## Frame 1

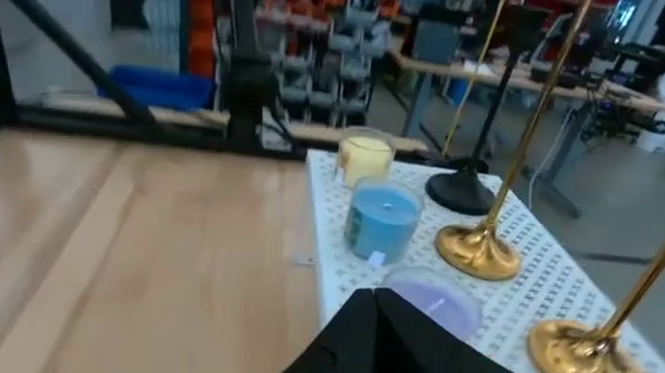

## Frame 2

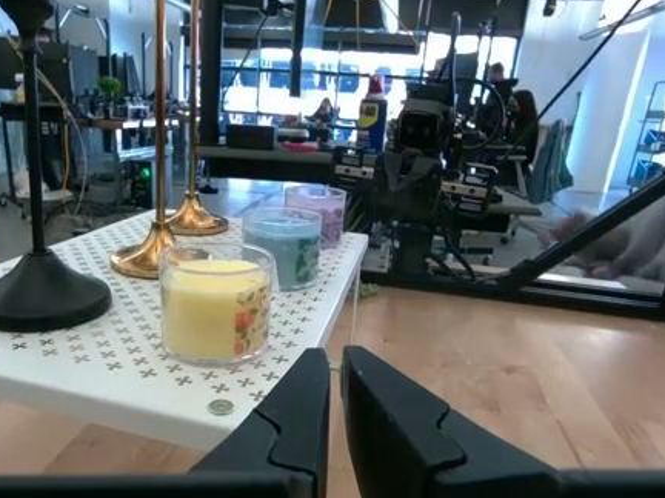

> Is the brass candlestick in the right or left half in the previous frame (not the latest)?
Right.
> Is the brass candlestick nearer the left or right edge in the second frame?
Left.
